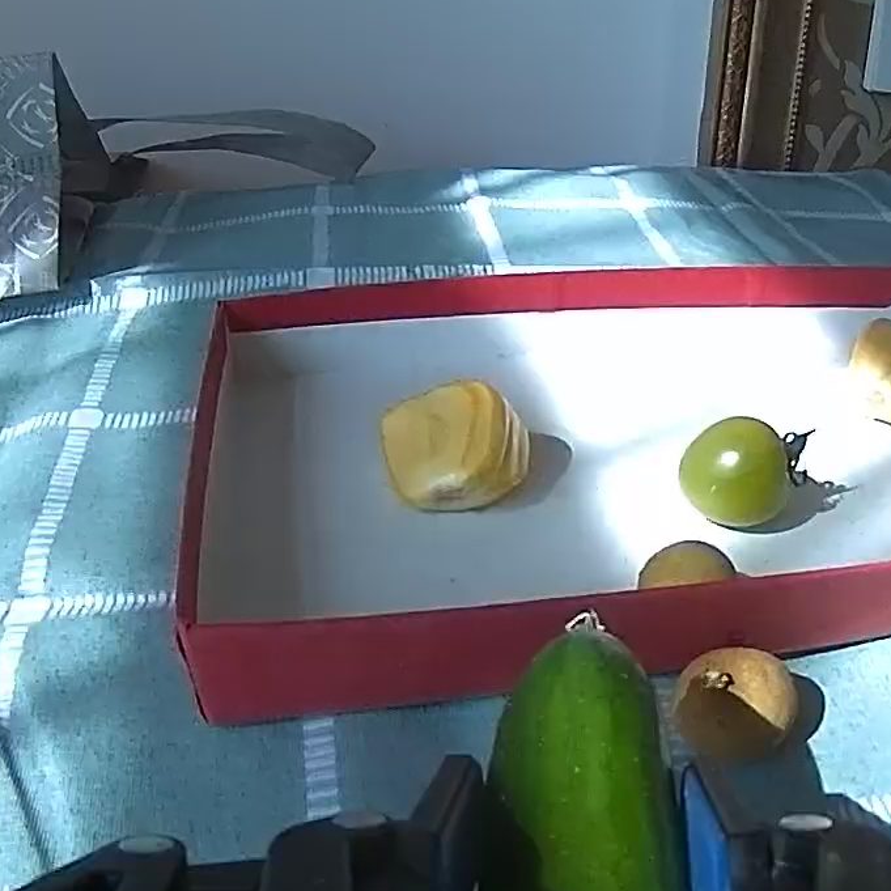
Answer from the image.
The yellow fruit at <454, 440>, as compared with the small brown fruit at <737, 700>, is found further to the left in the image.
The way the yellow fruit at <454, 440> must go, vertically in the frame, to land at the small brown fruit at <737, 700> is down.
